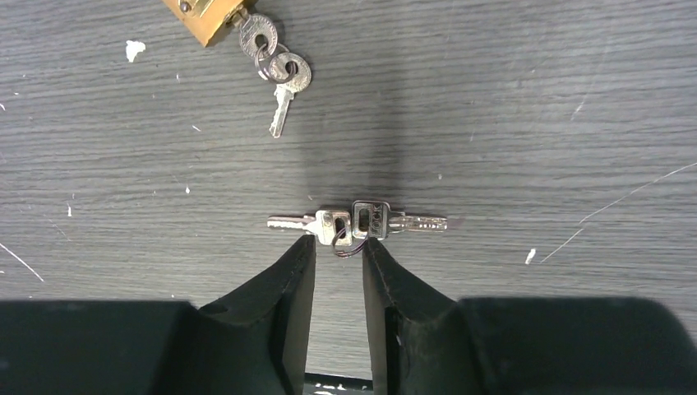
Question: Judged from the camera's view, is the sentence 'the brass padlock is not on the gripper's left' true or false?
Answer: false

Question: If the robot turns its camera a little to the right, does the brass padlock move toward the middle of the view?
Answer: no

